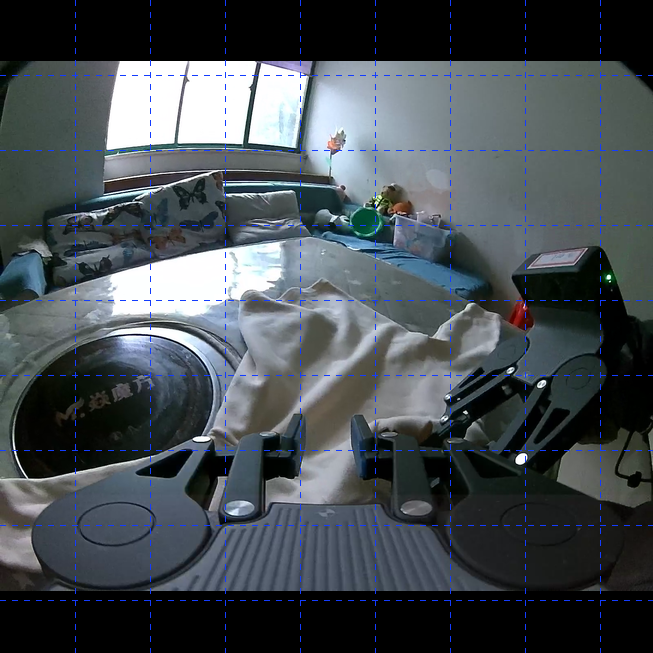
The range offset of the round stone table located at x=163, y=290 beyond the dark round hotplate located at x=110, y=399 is 0.19 m.
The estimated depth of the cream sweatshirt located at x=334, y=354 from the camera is 0.32 m.
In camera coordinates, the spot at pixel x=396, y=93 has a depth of 1.81 m.
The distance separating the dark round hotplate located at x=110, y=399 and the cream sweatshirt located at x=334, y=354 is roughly 0.24 m.
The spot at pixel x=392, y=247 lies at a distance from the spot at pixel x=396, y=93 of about 1.42 m.
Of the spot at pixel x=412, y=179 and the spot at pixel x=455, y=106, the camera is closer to the spot at pixel x=455, y=106.
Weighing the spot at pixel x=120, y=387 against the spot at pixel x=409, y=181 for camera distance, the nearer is the spot at pixel x=120, y=387.
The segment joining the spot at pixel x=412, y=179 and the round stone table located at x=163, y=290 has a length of 2.27 m.
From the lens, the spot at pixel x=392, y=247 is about 2.08 m away.
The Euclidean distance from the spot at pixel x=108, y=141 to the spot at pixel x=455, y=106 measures 2.72 m.
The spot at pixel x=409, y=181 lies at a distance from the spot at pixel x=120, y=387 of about 2.45 m.
